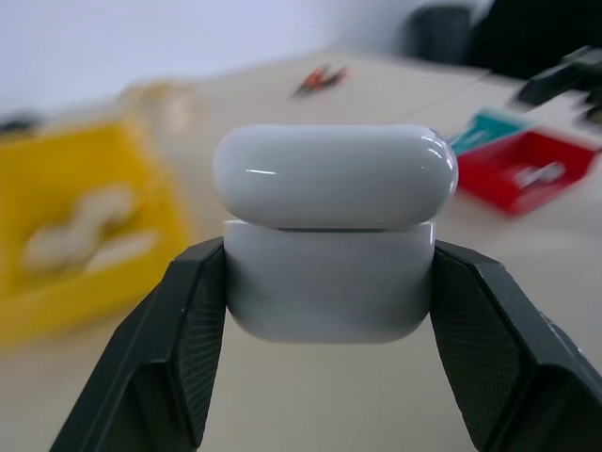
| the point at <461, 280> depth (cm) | 7.8 |
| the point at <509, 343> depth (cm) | 6.0 |
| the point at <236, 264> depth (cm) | 8.8 |
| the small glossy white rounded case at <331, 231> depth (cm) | 8.4 |
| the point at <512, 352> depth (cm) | 6.0 |
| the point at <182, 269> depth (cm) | 7.7 |
